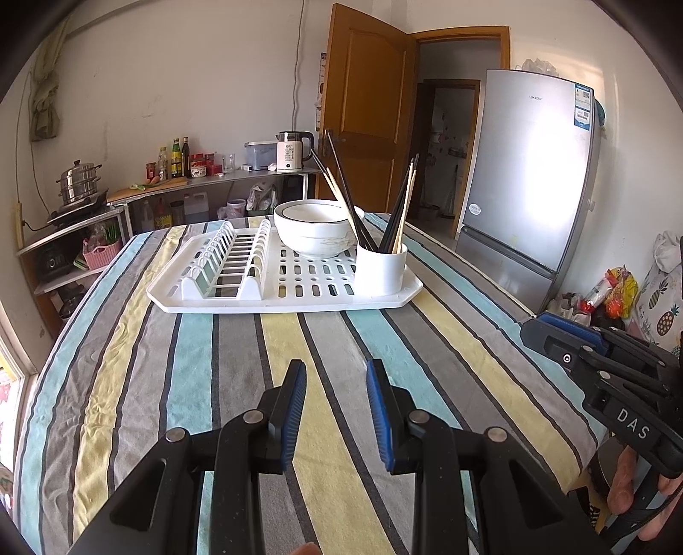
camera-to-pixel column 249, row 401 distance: 208 millimetres
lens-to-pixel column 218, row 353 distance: 251 millimetres
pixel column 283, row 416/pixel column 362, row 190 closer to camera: Pixel column 283, row 416
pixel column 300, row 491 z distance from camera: 148 millimetres
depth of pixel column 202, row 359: 241 millimetres
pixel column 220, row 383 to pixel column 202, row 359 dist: 41 millimetres
